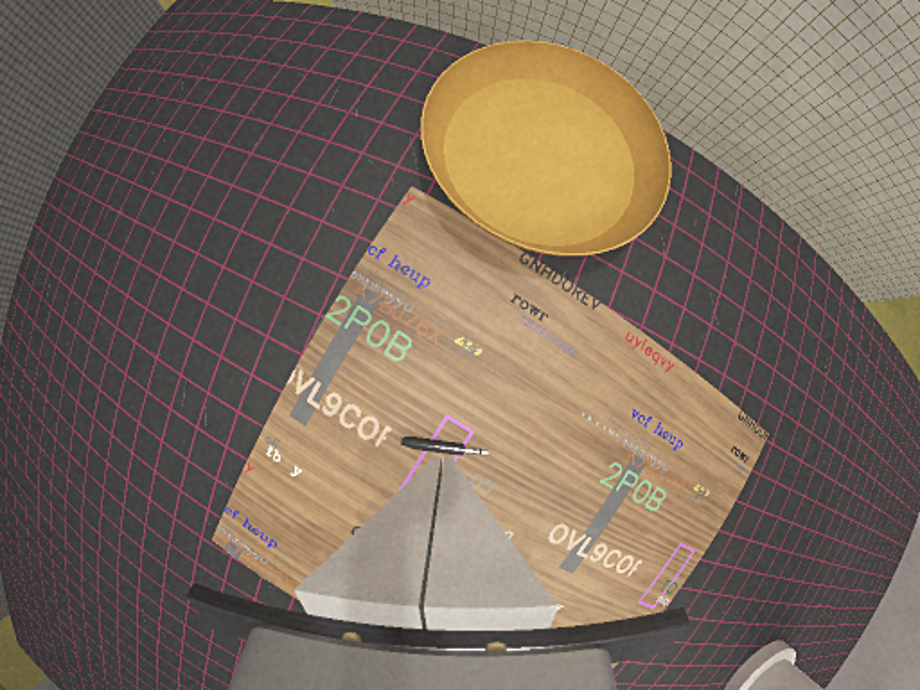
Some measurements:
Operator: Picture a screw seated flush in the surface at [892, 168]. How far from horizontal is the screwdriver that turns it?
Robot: Approx. 0 deg
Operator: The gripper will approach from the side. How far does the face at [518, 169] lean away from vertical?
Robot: Approx. 90 deg
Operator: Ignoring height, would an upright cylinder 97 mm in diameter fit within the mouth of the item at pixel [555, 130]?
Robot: Yep
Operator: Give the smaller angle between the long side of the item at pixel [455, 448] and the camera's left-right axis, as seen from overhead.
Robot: Approx. 8 deg
